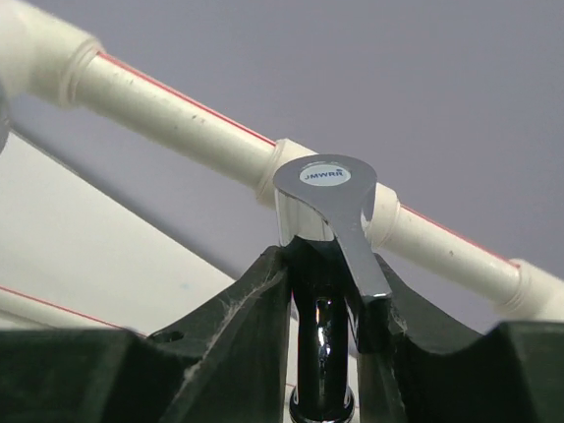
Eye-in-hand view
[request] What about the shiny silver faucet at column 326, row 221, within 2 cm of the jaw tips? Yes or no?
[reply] no
